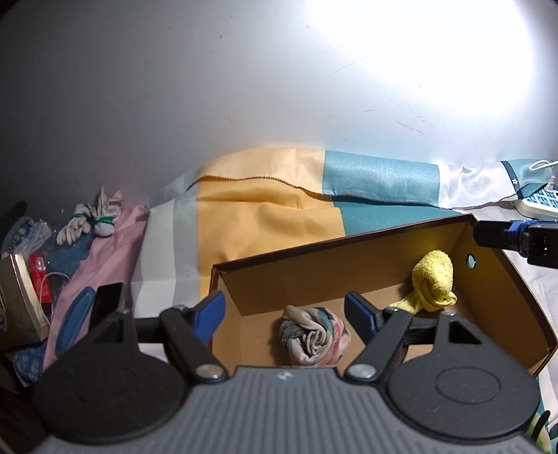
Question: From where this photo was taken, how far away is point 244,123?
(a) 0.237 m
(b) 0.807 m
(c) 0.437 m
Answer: c

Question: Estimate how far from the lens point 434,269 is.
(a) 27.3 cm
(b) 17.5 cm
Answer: a

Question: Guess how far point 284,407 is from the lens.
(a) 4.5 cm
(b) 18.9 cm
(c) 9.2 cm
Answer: a

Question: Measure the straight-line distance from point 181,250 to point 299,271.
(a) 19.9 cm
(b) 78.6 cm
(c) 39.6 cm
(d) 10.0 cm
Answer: a

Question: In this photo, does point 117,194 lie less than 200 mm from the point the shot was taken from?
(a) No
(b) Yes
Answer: a

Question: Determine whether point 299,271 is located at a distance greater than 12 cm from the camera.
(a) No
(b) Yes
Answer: b

